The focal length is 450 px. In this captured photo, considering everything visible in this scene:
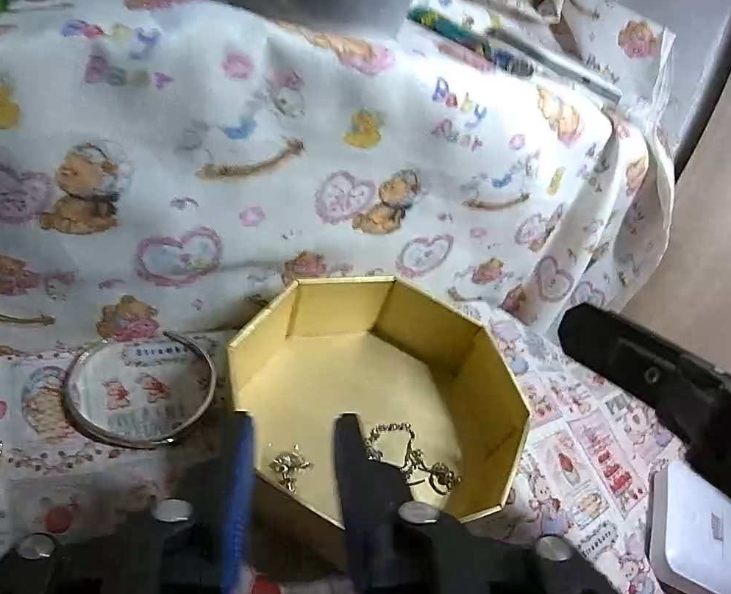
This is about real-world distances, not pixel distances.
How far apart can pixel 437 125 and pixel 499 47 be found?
0.079 metres

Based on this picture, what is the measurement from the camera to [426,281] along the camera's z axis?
26.6cm

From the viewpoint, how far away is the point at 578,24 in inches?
11.21

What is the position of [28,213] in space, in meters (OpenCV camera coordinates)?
(-0.114, -0.030, 0.122)

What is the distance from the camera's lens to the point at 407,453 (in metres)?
0.191

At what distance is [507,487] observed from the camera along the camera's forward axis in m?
0.149

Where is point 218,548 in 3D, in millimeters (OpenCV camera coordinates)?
(-23, 43, 65)

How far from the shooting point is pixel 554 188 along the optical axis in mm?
243

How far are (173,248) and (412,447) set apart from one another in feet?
0.436

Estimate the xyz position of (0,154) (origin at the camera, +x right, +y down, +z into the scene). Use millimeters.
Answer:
(-112, -47, 102)

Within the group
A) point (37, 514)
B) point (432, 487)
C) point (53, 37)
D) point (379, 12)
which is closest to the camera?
point (53, 37)

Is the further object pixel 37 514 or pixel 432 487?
pixel 432 487

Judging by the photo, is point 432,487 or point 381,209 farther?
point 381,209

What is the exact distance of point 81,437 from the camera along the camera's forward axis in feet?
0.493

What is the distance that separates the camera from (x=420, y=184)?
0.203m

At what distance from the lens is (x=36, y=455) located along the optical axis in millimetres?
136

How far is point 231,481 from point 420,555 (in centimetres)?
4.1

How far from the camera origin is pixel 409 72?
6.04 inches

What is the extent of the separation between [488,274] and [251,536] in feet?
0.691

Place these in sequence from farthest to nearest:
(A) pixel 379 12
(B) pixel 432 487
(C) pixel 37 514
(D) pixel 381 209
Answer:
(D) pixel 381 209 → (B) pixel 432 487 → (A) pixel 379 12 → (C) pixel 37 514

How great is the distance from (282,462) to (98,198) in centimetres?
12.4

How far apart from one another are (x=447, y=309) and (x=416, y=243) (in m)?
0.042

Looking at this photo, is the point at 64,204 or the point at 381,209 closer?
the point at 64,204
